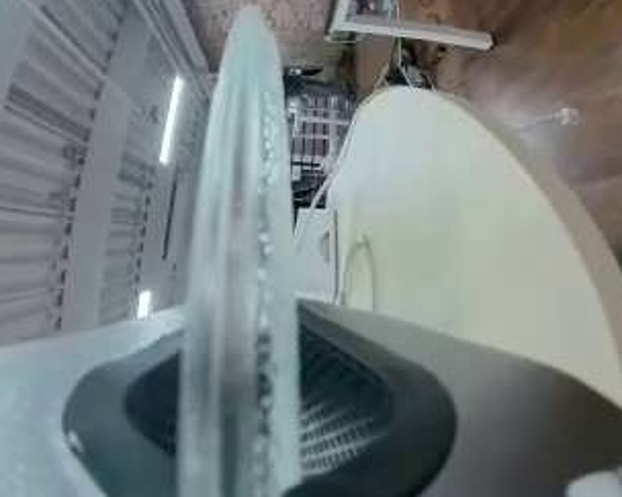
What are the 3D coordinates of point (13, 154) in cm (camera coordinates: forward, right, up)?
(156.0, -211.7, 52.1)

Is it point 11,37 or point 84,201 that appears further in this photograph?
point 84,201

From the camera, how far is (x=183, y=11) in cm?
275.0

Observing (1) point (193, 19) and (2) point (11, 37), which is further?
(1) point (193, 19)

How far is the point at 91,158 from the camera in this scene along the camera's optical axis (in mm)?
2439

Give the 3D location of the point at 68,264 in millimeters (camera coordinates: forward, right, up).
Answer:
(2490, -2244, -291)

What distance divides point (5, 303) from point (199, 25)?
3700mm

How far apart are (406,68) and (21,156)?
2.751 metres

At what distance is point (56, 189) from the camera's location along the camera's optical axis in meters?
2.137

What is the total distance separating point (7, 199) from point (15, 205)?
0.329ft

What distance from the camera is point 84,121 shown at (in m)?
2.297

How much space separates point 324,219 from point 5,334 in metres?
2.734

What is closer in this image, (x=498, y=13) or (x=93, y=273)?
(x=498, y=13)

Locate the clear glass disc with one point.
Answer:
(232,250)

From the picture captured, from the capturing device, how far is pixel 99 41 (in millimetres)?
2116

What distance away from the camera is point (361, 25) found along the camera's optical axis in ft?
2.994

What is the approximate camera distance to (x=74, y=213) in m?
2.459

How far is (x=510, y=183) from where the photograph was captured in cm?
14.9
